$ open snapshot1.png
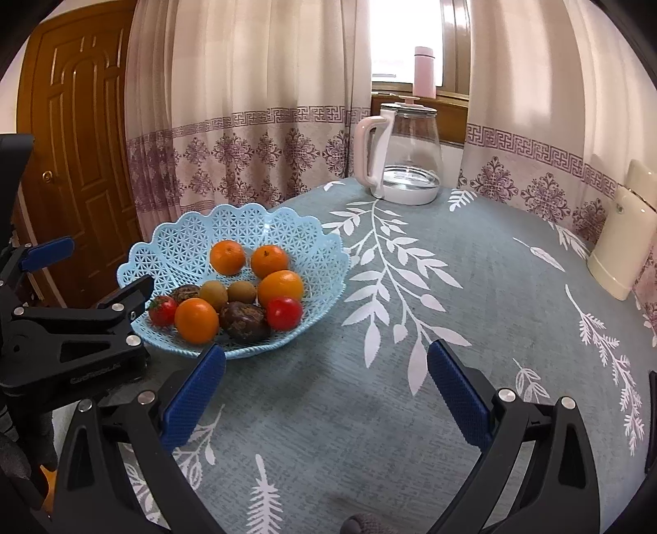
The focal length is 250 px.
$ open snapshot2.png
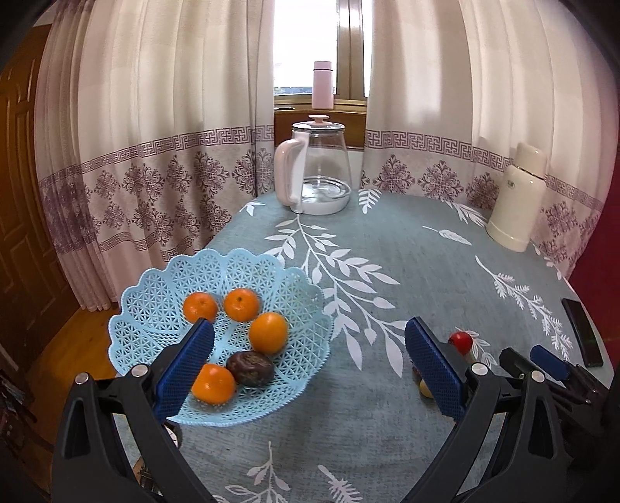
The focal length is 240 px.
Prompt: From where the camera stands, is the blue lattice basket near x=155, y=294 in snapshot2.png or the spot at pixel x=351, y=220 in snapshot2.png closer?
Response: the blue lattice basket near x=155, y=294 in snapshot2.png

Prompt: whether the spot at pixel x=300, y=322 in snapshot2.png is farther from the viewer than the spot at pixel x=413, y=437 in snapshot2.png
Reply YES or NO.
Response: YES

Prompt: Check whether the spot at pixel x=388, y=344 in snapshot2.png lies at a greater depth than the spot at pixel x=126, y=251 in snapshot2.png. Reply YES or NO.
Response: NO

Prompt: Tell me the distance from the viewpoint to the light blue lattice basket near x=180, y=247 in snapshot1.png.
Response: about 25.6 cm

